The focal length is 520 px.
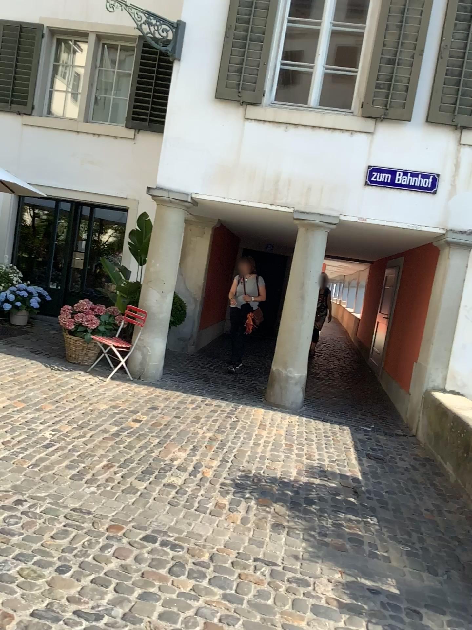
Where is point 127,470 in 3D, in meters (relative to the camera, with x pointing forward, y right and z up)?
(3.57, -0.75, -1.07)

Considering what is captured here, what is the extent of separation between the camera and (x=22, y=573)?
7.49ft

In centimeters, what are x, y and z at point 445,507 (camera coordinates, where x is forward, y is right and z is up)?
(401, 159, -148)

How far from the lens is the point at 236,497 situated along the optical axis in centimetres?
350

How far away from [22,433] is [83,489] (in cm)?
102

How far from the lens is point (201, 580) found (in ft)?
8.09

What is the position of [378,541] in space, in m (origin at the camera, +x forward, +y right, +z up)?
(3.25, 0.88, -1.42)

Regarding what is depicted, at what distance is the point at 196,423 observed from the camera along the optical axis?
493 centimetres

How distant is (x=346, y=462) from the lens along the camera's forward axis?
15.0 feet

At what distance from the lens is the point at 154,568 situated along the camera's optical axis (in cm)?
250

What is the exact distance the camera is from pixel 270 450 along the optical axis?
454 centimetres

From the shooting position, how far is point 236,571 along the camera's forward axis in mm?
2609

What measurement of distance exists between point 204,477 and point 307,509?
75cm

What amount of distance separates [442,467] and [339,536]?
2052 millimetres

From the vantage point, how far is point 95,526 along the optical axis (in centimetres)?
276
